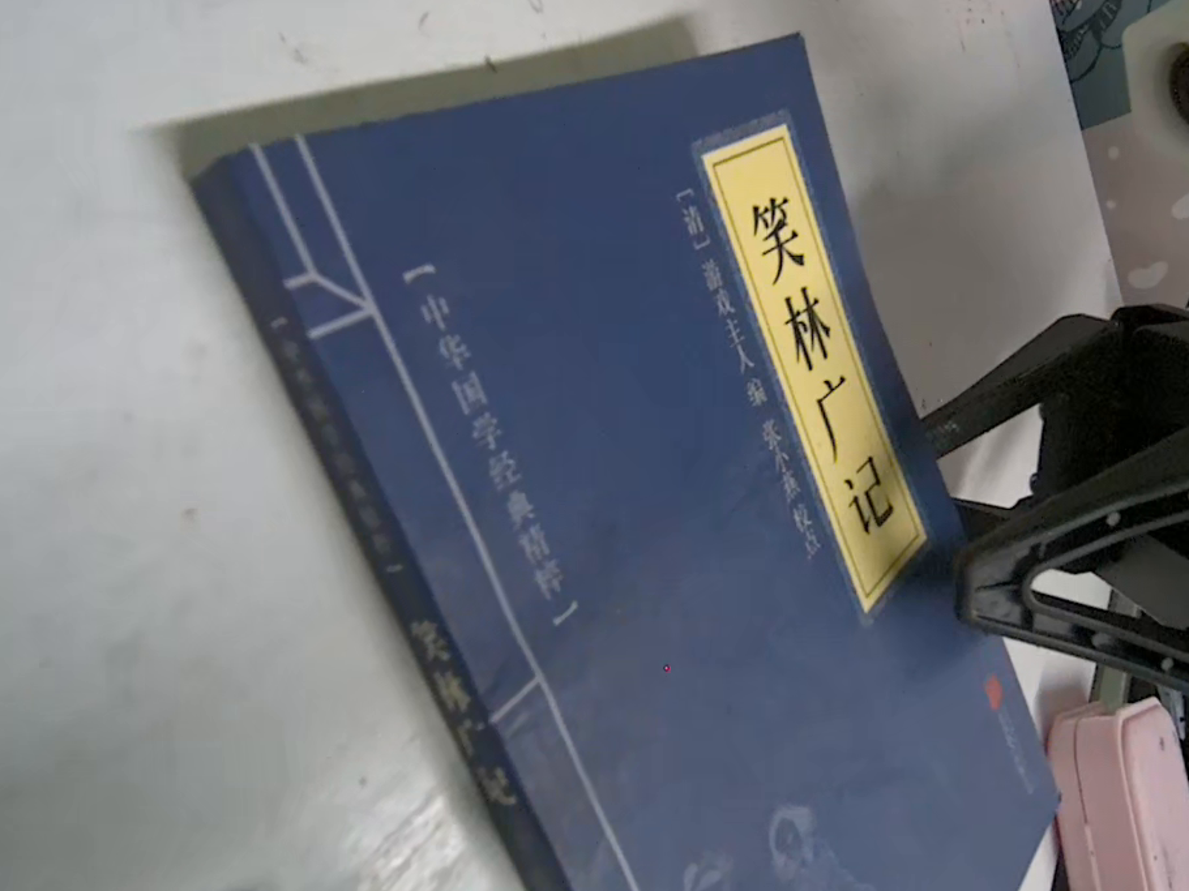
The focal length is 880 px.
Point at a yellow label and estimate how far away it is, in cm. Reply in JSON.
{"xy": [755, 172], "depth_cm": 17.3}
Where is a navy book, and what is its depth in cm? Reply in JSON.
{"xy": [555, 287], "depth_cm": 13.0}
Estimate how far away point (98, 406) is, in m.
0.089
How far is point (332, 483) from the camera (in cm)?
10.9
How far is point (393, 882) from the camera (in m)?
0.107
